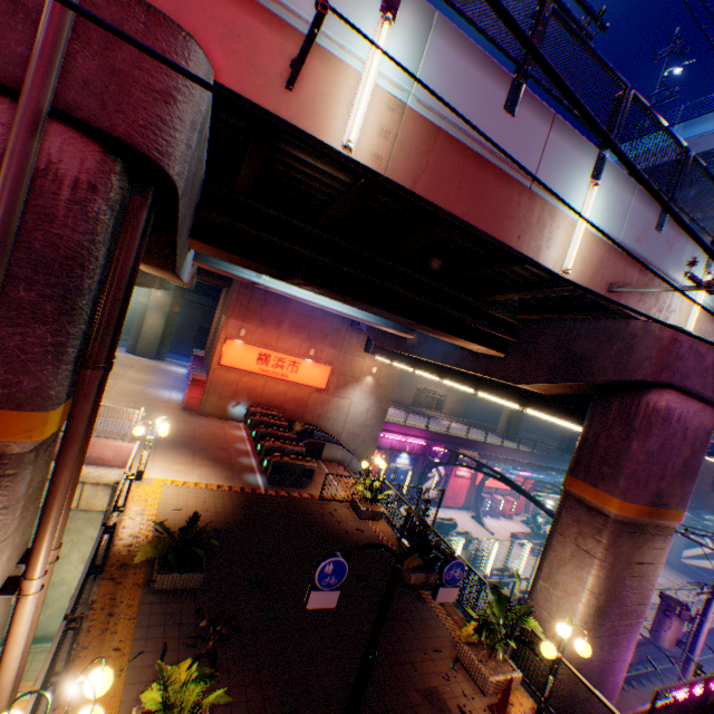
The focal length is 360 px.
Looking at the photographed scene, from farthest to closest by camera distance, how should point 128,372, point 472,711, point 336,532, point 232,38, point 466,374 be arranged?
point 128,372 → point 466,374 → point 336,532 → point 472,711 → point 232,38

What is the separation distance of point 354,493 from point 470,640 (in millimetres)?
6876

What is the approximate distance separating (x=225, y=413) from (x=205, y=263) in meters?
11.1

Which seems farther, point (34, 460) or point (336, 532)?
point (336, 532)

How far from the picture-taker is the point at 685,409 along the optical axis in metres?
8.66

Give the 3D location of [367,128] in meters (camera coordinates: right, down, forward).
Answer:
(0.16, -3.36, 5.26)

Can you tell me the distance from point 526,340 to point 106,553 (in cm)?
1224

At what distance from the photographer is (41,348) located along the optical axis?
359 centimetres

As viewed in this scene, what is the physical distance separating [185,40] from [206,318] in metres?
42.8

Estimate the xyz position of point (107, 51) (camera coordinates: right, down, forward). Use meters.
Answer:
(-2.33, -2.85, 3.33)

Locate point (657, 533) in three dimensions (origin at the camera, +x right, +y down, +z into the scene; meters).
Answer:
(7.74, 4.55, 9.19)

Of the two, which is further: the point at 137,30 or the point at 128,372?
the point at 128,372

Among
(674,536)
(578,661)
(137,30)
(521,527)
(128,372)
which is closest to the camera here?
(137,30)

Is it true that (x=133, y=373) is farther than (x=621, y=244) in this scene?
Yes

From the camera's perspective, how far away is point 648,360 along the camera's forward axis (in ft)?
26.5

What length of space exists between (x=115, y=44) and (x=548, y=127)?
672cm

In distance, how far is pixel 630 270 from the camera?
322 inches

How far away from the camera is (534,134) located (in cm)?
645

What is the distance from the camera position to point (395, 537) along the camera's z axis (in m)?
13.5

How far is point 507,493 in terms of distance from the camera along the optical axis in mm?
38375

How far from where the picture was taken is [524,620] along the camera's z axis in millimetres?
8352

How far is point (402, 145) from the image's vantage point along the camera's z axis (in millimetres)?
5512

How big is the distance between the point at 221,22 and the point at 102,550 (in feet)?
35.5
